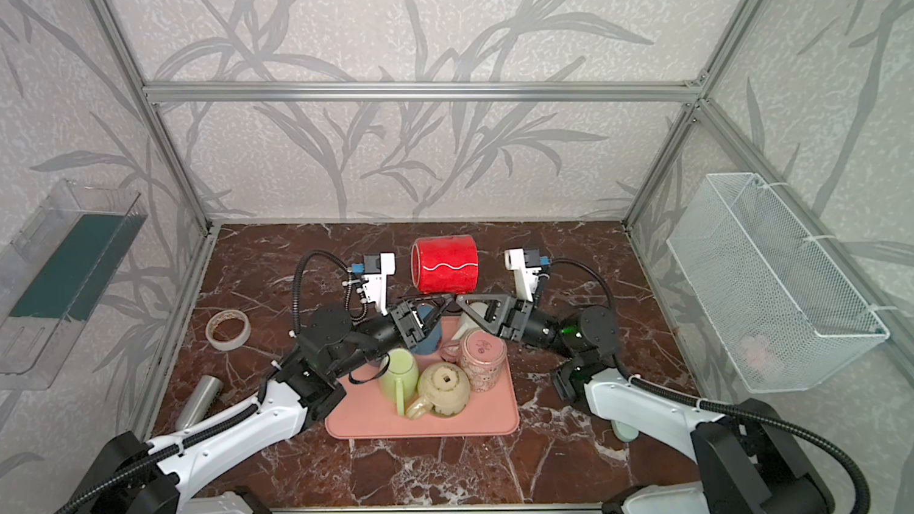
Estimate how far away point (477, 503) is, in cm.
79.6
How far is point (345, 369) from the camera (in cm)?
63.0
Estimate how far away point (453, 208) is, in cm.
124.7
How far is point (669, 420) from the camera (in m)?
0.513
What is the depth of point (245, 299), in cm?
107.7
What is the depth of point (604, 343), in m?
0.604
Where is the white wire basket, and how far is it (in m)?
(779, 305), 0.651 m
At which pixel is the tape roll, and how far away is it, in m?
(237, 342), 0.986 m
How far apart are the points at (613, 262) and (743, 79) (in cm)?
47.0
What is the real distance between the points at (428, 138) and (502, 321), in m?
0.580
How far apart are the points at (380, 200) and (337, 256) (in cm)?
60.1
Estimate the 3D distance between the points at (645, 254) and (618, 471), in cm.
63.1
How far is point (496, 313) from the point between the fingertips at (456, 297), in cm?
6.6
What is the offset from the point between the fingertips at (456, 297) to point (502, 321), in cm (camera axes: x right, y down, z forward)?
6.6, 3.3, -2.7
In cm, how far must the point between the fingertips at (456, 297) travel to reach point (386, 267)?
12.5
